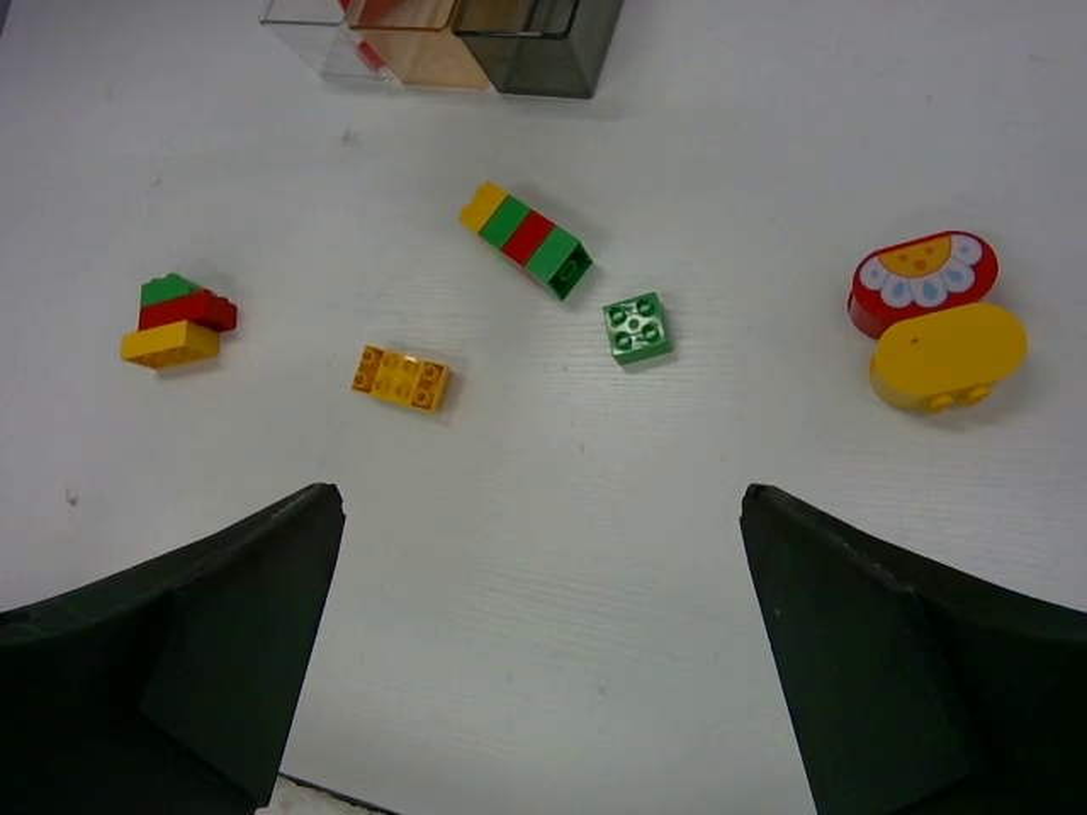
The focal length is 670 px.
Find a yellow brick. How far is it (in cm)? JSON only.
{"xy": [179, 343], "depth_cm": 47.6}
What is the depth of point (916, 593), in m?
0.08
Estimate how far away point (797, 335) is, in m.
0.36
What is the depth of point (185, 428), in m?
0.50
